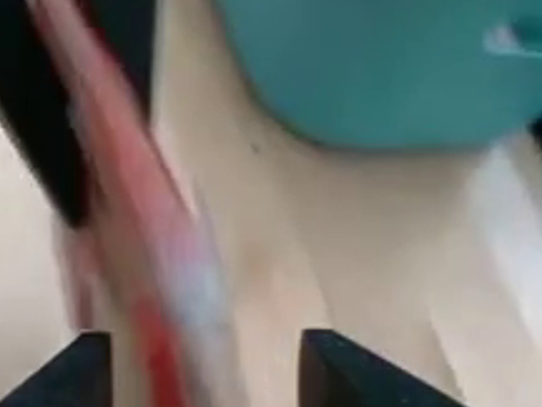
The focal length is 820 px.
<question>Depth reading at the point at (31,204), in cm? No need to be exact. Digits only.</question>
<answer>30</answer>
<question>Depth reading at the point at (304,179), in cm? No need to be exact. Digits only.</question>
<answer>36</answer>
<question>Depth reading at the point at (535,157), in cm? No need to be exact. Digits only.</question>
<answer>44</answer>
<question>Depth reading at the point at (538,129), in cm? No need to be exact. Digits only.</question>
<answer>45</answer>
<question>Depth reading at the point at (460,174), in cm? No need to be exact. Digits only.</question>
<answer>41</answer>
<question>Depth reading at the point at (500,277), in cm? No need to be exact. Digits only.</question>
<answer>38</answer>
